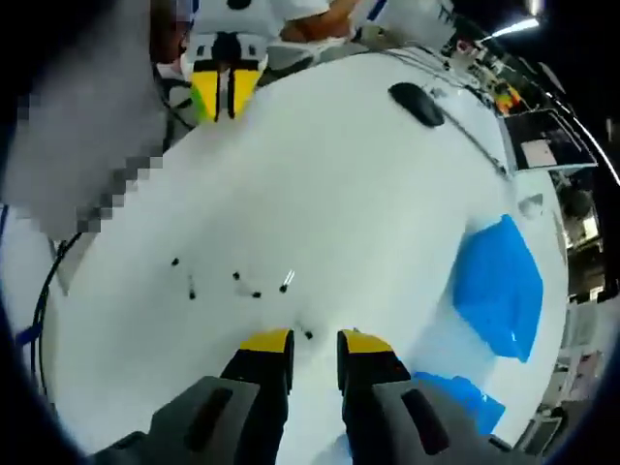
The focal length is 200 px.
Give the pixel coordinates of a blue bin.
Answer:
[499,288]

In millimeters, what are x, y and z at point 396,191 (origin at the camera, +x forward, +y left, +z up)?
(190, -82, 43)

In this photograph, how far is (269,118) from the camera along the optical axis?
0.190 metres

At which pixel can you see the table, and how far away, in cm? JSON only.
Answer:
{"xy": [320, 174], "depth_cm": 17.8}

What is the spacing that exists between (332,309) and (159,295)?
0.137 metres

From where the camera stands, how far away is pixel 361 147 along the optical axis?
20.0 centimetres

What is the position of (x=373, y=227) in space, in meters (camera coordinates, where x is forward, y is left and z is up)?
(0.172, -0.050, 0.006)

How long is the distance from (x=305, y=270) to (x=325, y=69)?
308mm

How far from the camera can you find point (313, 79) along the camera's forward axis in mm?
230

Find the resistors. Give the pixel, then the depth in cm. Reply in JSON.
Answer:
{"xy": [257, 294], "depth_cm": 13.7}

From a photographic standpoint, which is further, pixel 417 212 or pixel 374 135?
pixel 374 135

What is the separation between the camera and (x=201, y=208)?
5.83 inches

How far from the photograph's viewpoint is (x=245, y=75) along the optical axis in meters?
0.117

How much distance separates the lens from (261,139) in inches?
7.06

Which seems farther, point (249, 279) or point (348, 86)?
point (348, 86)

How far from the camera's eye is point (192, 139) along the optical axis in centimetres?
16.6

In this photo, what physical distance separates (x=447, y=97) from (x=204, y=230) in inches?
19.93

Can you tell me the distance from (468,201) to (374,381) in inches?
10.16

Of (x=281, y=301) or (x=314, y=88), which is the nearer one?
(x=281, y=301)

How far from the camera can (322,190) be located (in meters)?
0.173
